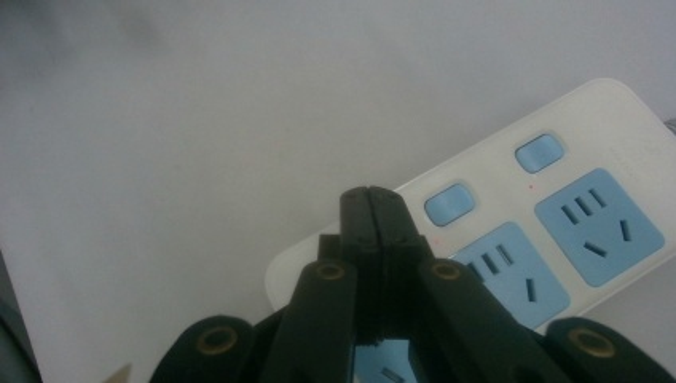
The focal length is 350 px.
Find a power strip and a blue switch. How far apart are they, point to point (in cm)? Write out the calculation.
Power strip: pixel (546, 209), depth ≈ 12.7 cm
Blue switch: pixel (541, 152), depth ≈ 13.3 cm
Gap across the image ≈ 2.2 cm
Depth gap = 13.3 − 12.7 = 0.6 cm
Straight-line distance = √(gap across the image² + depth gap²) = √(2.2² + 0.6²) = 2.3 cm
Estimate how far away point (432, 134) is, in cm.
16.7
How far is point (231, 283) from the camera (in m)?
0.151
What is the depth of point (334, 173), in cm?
16.3
